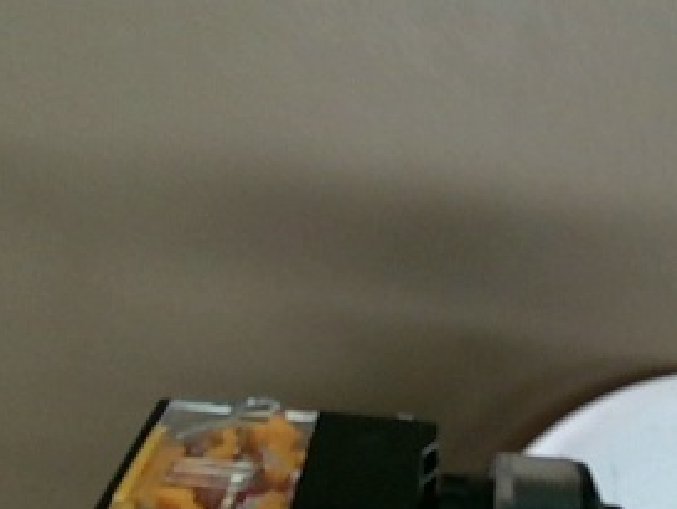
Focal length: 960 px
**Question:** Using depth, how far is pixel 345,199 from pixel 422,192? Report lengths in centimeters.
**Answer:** 2.8 cm.

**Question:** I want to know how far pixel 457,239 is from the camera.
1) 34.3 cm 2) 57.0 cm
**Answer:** 1

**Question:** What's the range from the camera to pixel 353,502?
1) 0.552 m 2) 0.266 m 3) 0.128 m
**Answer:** 3

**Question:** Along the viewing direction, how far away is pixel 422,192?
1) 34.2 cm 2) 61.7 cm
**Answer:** 1

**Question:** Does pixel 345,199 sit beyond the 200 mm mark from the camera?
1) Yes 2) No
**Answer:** 1

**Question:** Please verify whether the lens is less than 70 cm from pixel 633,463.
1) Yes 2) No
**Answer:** 1

